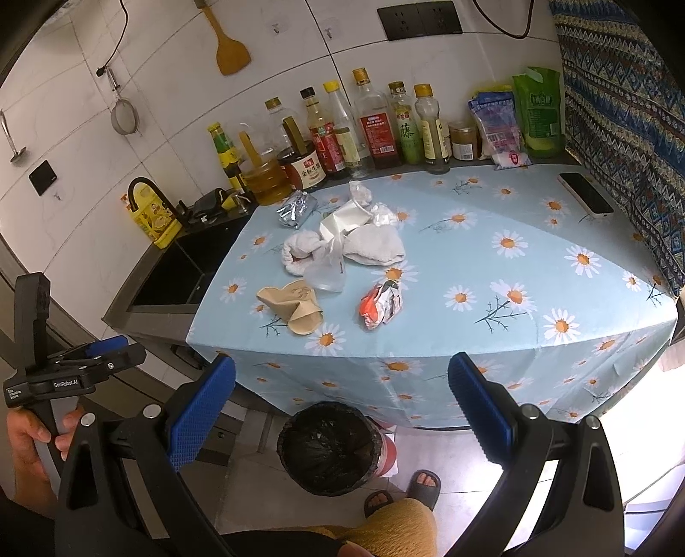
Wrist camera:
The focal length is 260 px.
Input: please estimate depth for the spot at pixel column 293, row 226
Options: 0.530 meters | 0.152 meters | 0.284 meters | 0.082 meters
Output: 0.530 meters
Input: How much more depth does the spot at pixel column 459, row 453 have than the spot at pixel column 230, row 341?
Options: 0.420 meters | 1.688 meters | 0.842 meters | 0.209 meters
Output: 0.420 meters
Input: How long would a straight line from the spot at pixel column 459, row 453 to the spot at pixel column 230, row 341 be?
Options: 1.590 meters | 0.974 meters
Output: 0.974 meters
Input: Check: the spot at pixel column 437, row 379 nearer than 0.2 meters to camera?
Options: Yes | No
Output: No
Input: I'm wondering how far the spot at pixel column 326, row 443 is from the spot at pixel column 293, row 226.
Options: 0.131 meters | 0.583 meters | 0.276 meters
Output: 0.583 meters
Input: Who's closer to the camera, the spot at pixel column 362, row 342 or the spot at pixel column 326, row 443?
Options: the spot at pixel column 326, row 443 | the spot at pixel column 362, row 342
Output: the spot at pixel column 362, row 342
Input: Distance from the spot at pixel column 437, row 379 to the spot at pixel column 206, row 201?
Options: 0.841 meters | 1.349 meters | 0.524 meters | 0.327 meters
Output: 0.841 meters
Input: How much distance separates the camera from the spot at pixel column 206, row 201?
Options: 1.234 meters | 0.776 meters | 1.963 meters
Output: 0.776 meters
